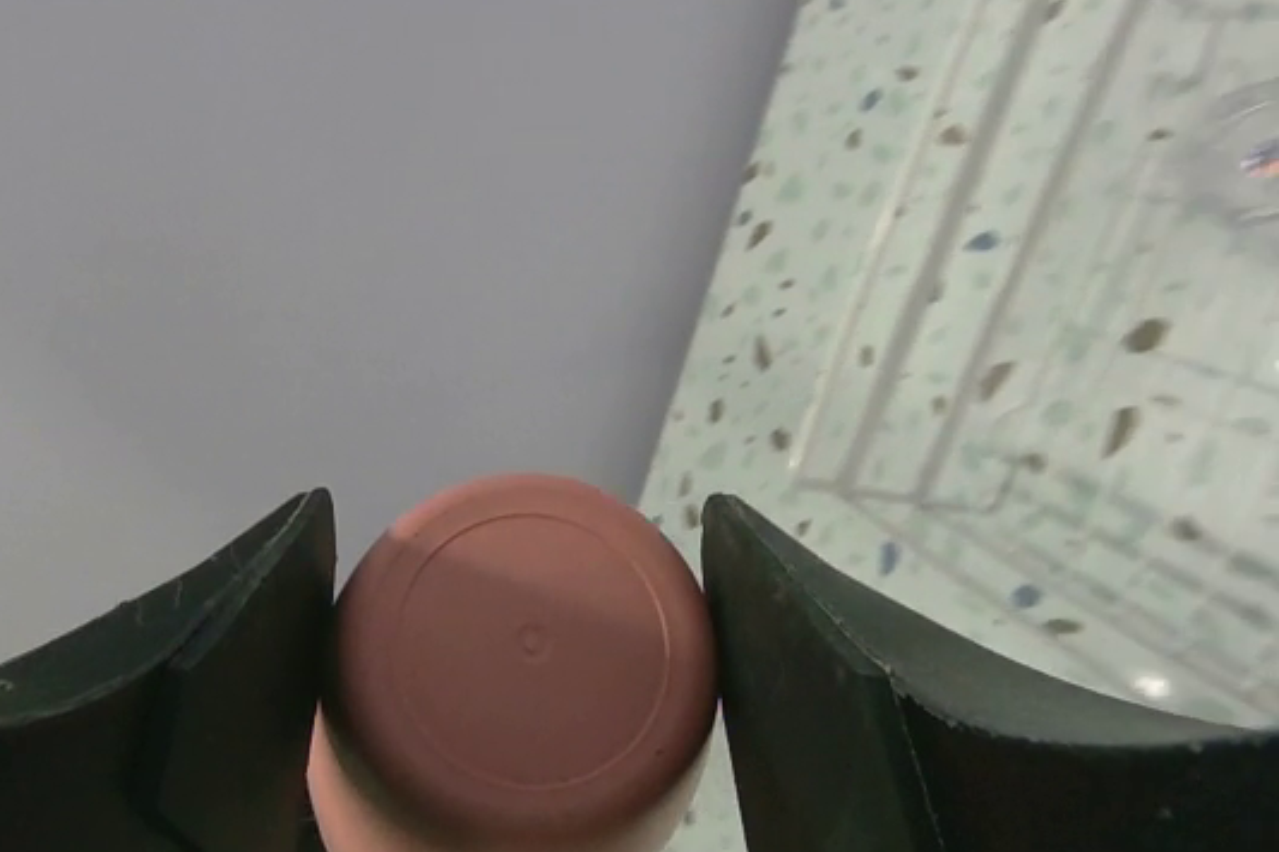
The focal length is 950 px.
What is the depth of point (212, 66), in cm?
59.7
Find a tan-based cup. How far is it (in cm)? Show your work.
Location: (514, 726)
Edges: (328, 681), (701, 749)
Span in the image = sqrt((701 - 328)^2 + (749 - 681)^2) = 379 px
Physical span: about 5.0 cm
Distance from the camera = focal length * physical span / span in the image = 950 * 5.0 / 379 = 12.5 cm
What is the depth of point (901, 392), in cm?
55.5
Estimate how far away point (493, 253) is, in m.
0.709
